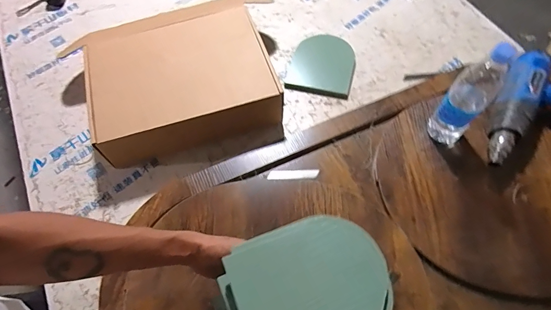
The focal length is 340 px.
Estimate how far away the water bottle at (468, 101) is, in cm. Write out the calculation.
Edges: (513, 45), (431, 138)
True span ~ 22.3 cm
Apparent span = sqrt((513 - 431)**2 + (138 - 45)**2) = 124 px
Depth = focal length * true span / apparent span = 340 * 22.3 / 124 = 61.1 cm
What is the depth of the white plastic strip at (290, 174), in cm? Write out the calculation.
Edges: (267, 175), (319, 174)
True span ~ 10.5 cm
Apparent span = sqrt((319 - 267)**2 + (175 - 174)**2) = 52 px
Depth = focal length * true span / apparent span = 340 * 10.5 / 52 = 68.7 cm
